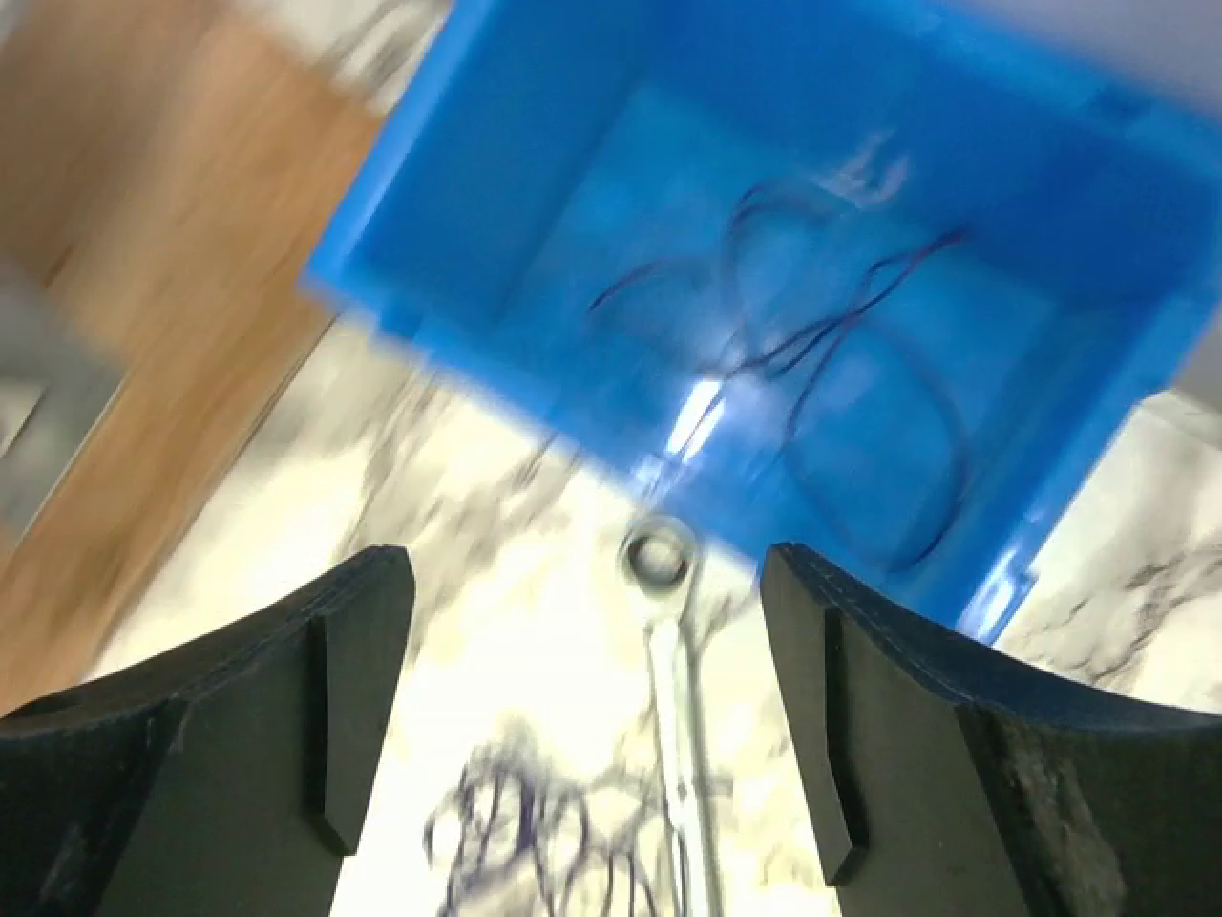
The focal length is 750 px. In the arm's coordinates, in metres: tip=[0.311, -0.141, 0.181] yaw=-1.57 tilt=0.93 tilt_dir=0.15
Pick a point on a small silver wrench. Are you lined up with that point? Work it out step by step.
Small silver wrench: pixel (659, 553)
Going straight down, the gripper lands at: (678, 528)
Offset right in the picture ≈ -0.008 m
Offset up in the picture ≈ -0.010 m
Picture right, in the arm's axes = (cos(yaw), sin(yaw)) = (cos(-1.57), sin(-1.57)) = (0.001, -1.000)
Picture up, in the arm's axes = (-sin(yaw), cos(yaw)) = (1.000, 0.001)
Move = offset right * picture right + offset up * picture up = -0.008 * (0.001, -1.000) + (-0.010) * (1.000, 0.001) = (-0.010, 0.008) m
Target = tip + move = (0.311, -0.141) + (-0.010, 0.008) = (0.301, -0.133) m
Distance to move = sqrt((-0.010)^2 + 0.008^2) = 0.013 m
Lined up (within 0.02 m)? 0.013 < 0.02, so yes
